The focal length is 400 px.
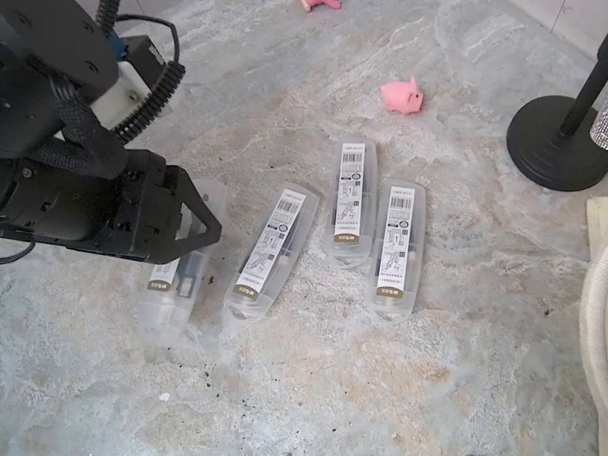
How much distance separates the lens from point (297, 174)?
0.46m

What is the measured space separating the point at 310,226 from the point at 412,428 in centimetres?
20.4

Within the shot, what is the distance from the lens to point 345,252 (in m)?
0.40

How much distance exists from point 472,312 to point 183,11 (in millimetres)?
549

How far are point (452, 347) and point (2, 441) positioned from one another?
0.39m

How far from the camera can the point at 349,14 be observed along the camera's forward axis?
22.48 inches

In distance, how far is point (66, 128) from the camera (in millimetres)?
222

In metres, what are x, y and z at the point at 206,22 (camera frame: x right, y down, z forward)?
(-0.126, -0.263, 0.606)

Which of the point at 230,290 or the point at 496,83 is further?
the point at 496,83

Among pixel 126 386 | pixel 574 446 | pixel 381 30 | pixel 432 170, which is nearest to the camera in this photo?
pixel 574 446

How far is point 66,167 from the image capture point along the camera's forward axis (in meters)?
0.24

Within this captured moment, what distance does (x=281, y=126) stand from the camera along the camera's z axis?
499mm

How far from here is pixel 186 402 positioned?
0.37m

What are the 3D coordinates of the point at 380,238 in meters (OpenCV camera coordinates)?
(0.079, 0.011, 0.402)

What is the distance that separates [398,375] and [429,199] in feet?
0.58

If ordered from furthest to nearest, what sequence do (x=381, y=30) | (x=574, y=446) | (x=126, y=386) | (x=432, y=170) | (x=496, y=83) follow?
(x=381, y=30) > (x=496, y=83) > (x=432, y=170) > (x=126, y=386) > (x=574, y=446)

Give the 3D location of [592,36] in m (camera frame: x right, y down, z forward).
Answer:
(0.357, -0.222, 0.448)

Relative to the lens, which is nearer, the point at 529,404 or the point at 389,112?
the point at 529,404

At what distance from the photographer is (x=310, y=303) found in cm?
39.1

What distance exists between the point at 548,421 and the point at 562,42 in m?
0.44

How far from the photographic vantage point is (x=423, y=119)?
1.534ft

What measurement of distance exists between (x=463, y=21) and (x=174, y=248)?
462 mm
